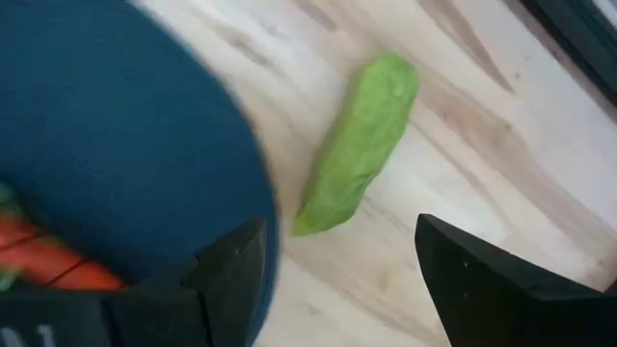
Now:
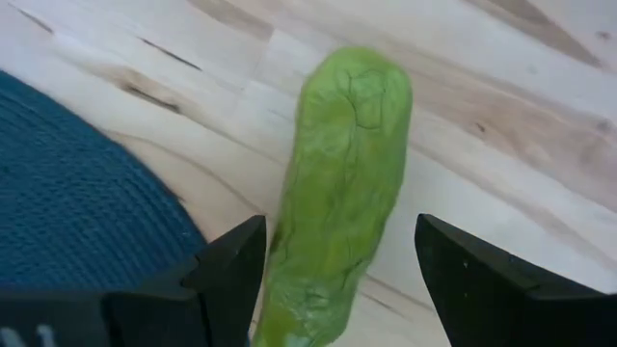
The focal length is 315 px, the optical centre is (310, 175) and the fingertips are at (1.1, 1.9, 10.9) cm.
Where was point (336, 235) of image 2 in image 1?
[365, 154]
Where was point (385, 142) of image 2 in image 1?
[400, 110]
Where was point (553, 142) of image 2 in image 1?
[480, 130]
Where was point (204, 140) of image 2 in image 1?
[278, 88]
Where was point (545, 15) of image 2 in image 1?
[489, 56]
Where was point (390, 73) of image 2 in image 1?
[410, 73]
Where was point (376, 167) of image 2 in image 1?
[392, 122]
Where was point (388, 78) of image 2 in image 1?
[408, 75]
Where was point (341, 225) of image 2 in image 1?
[369, 148]
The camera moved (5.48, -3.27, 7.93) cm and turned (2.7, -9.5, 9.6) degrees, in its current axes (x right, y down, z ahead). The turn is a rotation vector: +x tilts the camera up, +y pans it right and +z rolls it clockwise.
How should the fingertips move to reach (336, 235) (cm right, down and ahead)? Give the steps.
In image 1: (365, 154)
Lens distortion: small
Corrected for the turn = (365, 154) rotated by (-2.7, 9.5, -9.6) degrees = (417, 155)
Disparity in x = 417 - 336 = 81 px
Pixels from centre = 417 - 310 = 107 px
Depth = (focal length * move right - pixels from centre * move ahead) / disparity = (315 * 5.48 - 107 * 7.93) / 81 = (1726.2 - 848.51) / 81 = 877.69 / 81 = 10.8 cm
Right of the camera = (x - centre x) * depth / focal length = (336 - 310) * 10.8 / 315 = 0.9 cm
Down from the camera = (y - centre y) * depth / focal length = (235 - 175) * 10.8 / 315 = 2.1 cm
From the fingertips = (right, down, depth) - fingertips = (0.9, 2.1, 10.8) - (1.1, 1.9, 10.9) = (-0.2, 0.2, -0.1) cm
Between the fingers? yes
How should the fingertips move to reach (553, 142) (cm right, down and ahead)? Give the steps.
In image 1: (480, 130)
Lens distortion: small
Corrected for the turn = (480, 130) rotated by (-2.7, 9.5, -9.6) degrees = (543, 106)
Disparity in y = 106 - 142 = -36 px
Pixels from centre = 106 - 175 = -69 px
Depth = (focal length * move down - pixels from centre * move ahead) / disparity = (315 * (-3.27) - (-69) * 7.93) / (-36) = (-1030.05 - (-547.17)) / (-36) = -482.88 / (-36) = 13.4 cm
Right of the camera ≈ 10.5 cm
Down from the camera ≈ -1.4 cm
From the fingertips = (right, down, depth) - fingertips = (10.5, -1.4, 13.4) - (1.1, 1.9, 10.9) = (9.4, -3.3, 2.5) cm
Between the fingers? no
